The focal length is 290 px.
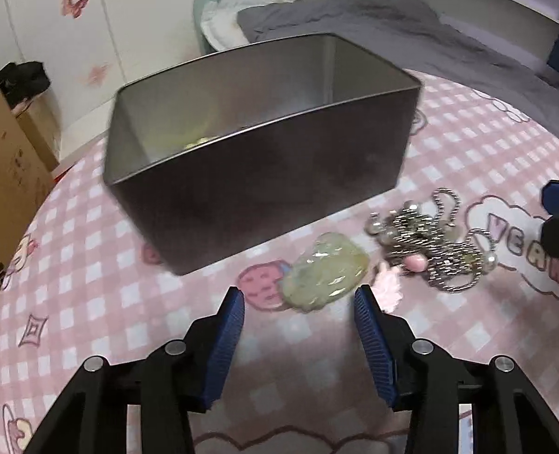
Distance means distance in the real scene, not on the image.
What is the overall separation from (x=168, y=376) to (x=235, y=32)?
1.24 metres

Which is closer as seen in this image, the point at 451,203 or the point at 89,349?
the point at 89,349

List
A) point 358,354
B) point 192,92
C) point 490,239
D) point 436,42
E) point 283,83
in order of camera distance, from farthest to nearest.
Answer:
point 436,42
point 283,83
point 192,92
point 490,239
point 358,354

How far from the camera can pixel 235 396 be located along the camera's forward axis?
103 mm

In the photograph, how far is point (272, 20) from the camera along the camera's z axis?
2.963ft

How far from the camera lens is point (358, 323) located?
0.11 metres

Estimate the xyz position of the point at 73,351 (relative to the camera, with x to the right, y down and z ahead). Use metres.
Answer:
(-0.112, 0.067, 0.114)

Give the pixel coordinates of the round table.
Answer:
(531, 353)

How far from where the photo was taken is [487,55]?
74.7 centimetres

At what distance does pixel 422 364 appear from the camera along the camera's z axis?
65 mm

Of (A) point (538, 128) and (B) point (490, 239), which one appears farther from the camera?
(A) point (538, 128)

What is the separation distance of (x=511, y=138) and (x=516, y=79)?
873mm

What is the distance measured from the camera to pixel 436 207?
0.15 meters

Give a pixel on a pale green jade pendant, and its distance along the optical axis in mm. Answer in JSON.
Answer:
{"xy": [324, 270], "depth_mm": 126}

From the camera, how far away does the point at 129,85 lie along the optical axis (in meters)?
0.14

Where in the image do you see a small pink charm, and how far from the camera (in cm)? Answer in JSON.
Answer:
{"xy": [389, 284], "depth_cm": 12.3}

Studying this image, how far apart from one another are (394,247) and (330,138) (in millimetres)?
63

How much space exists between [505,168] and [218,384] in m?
0.22

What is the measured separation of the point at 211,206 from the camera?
4.44 inches

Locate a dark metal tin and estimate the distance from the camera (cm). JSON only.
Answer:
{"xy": [261, 185], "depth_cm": 11.5}

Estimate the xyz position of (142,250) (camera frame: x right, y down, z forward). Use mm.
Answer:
(-77, 14, 149)
